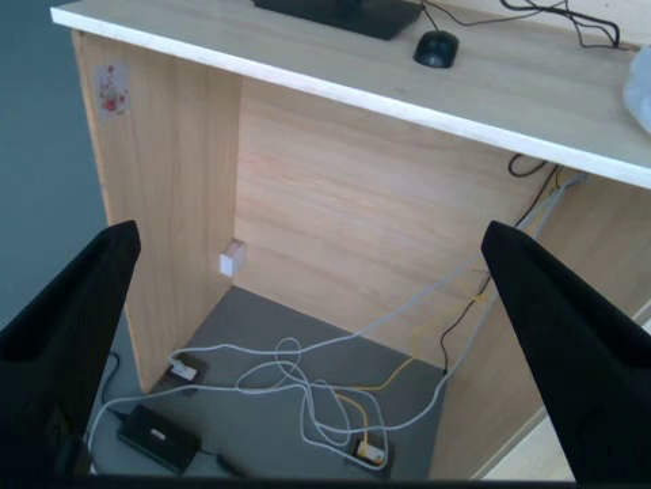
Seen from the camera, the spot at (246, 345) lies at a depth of 47.5in.
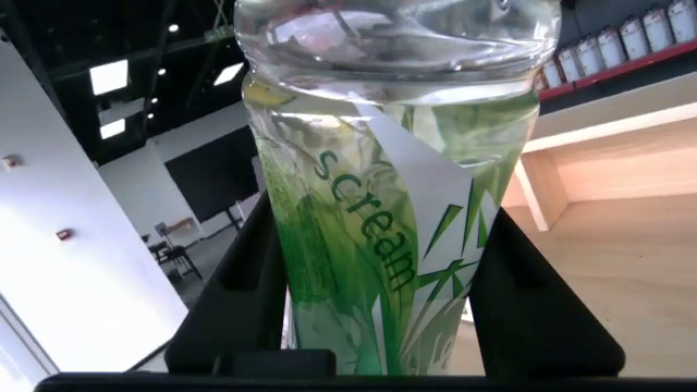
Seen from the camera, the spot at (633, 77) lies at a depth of 64.7in.
